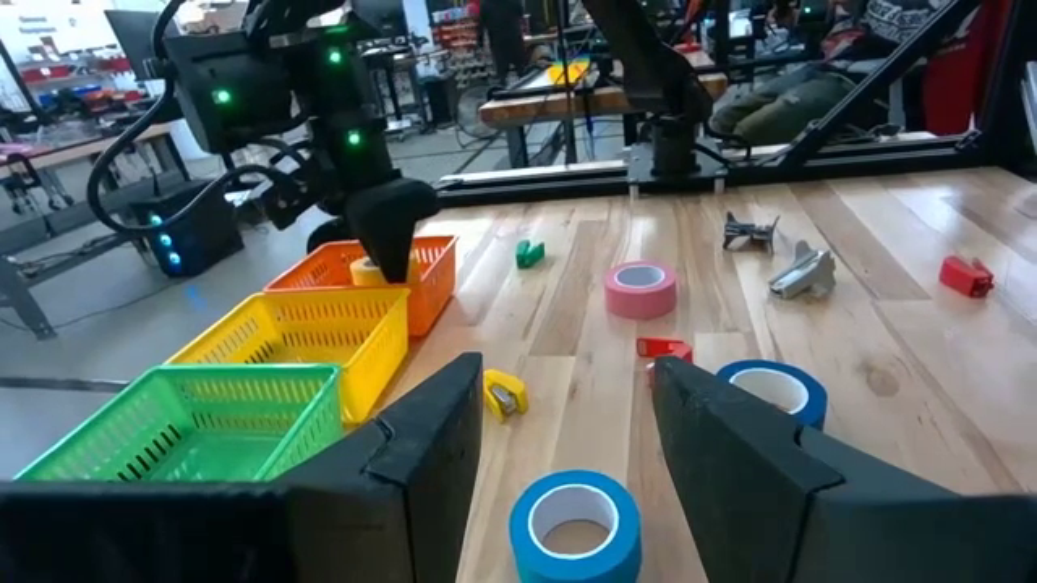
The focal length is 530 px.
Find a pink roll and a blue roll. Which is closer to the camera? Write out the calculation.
Pink roll: pixel (639, 280), depth ≈ 46.3 cm
Blue roll: pixel (577, 494), depth ≈ 26.2 cm
Comparison: 26.2 < 46.3
Closer: blue roll
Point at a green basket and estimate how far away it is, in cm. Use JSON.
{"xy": [206, 423], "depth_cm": 37.2}
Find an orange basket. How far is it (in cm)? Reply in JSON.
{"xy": [321, 269], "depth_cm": 53.2}
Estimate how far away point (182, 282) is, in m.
3.157
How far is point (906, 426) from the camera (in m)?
0.295
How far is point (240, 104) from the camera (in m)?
0.353
